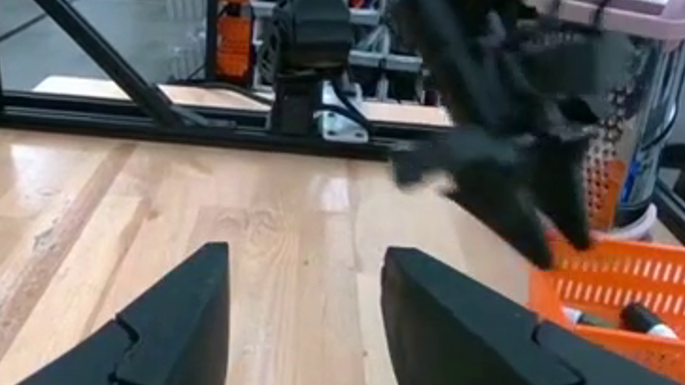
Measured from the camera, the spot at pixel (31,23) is 334.2 centimeters away.
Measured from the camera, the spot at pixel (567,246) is 49.2 centimeters away.
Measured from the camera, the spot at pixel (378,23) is 228.2 centimeters away.
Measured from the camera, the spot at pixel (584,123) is 43.5 centimeters away.
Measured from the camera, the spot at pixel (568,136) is 42.5 centimeters away.
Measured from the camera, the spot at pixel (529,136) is 40.6 centimeters away.
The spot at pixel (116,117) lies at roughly 69.0 centimeters from the camera.
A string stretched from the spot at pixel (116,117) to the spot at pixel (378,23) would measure 172.6 centimeters.
